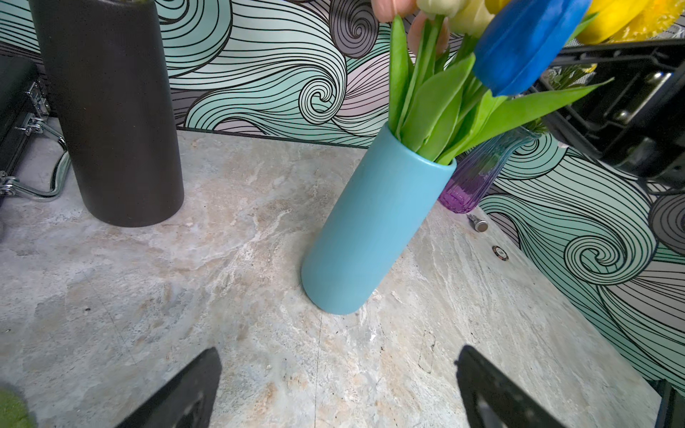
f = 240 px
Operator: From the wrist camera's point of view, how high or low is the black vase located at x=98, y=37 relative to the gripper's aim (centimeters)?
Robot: up: 12.0 cm
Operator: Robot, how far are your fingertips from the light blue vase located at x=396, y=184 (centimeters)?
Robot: approximately 13.8 cm
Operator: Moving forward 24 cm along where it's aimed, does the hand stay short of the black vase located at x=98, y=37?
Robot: no
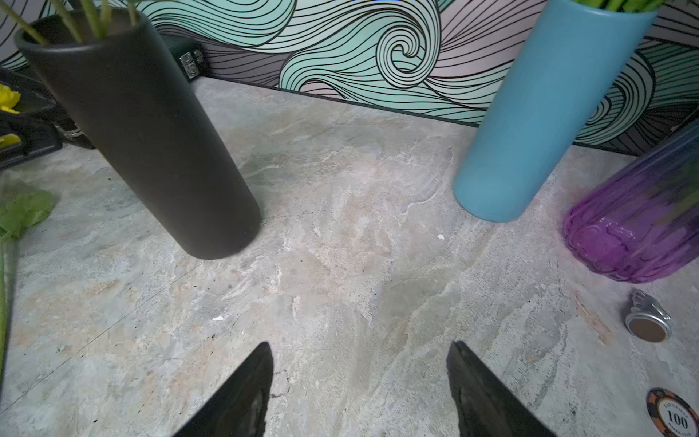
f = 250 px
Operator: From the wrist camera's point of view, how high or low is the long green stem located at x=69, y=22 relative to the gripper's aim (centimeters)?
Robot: up: 11.9 cm
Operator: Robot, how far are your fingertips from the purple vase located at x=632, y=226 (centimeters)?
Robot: approximately 33.6 cm
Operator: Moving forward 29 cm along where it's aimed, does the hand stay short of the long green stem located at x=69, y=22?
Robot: no
